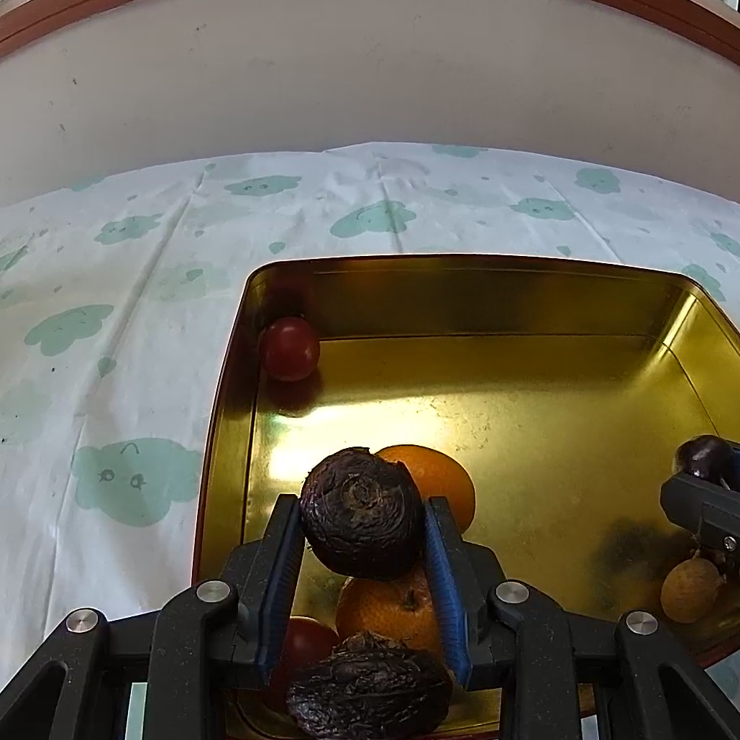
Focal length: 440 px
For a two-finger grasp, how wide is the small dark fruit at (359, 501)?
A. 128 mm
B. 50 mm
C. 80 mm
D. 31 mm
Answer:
D
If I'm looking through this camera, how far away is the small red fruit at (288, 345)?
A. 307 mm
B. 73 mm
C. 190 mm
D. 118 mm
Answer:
C
